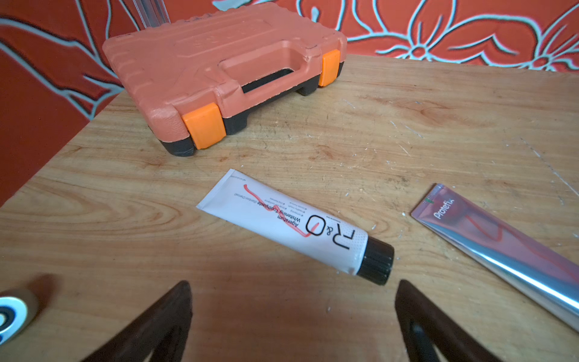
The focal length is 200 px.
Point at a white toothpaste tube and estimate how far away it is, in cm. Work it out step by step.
Location: (240, 200)
Opposite edges: (213, 188), (392, 265)
Size in pixels = √((392 - 213)² + (265 - 188)²) = 195 px
Real size ≈ 15.8 cm
Depth = focal length × real size / size in pixels = 200 × 15.8 / 195 = 16.2 cm
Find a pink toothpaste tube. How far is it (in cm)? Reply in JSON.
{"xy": [507, 252], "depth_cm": 15.5}
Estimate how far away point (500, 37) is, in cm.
36.7
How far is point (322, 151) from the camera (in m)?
0.229
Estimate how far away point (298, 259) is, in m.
0.160
